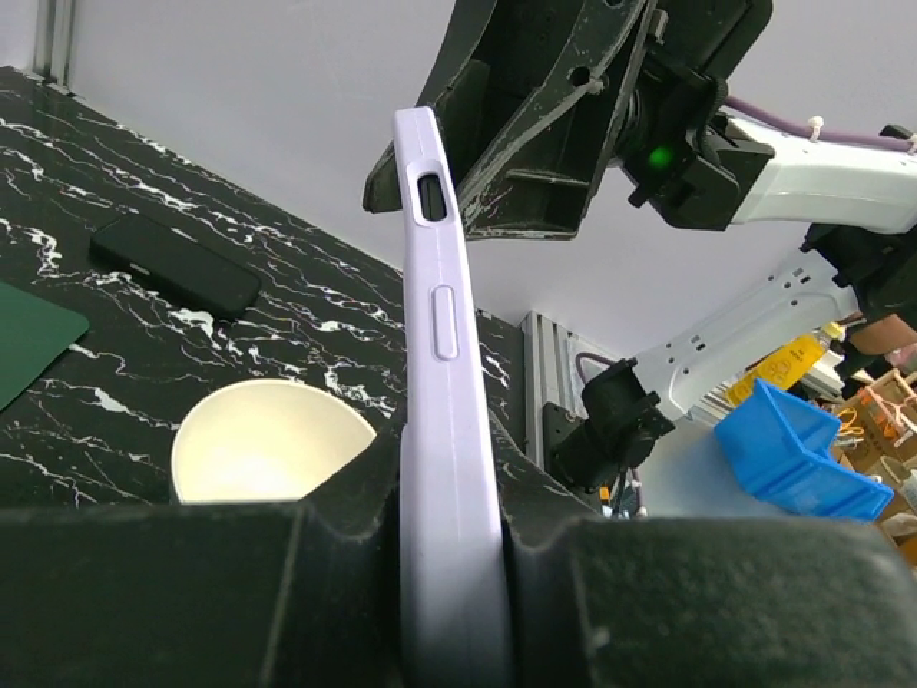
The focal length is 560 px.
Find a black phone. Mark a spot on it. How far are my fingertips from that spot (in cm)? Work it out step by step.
Where the fingertips would meet: pixel (453, 421), depth ≈ 14.9 cm
Black phone: pixel (135, 244), depth ≈ 53.8 cm
Forward = object depth - fingertip depth = 53.8 - 14.9 = 38.9 cm
Right of the fingertips ≈ -31.4 cm
Down from the fingertips ≈ -12.1 cm
Straight-line distance = √(forward² + right² + down²) = √(38.9² + (-31.4)² + (-12.1)²) = 51.4 cm
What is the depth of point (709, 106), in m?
0.301
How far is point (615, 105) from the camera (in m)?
0.223
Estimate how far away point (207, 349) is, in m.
0.508
